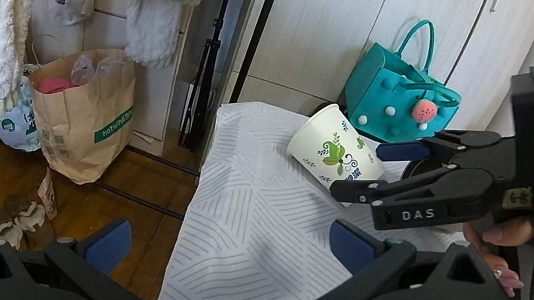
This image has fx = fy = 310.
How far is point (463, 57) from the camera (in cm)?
79.7
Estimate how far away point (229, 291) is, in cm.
18.4
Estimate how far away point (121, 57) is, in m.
0.867
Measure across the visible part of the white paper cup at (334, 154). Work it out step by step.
Real span ≈ 5.9 cm
Edges: (310, 173), (360, 135)
Span in the image = sqrt((360 - 310)^2 + (173 - 135)^2) = 63 px
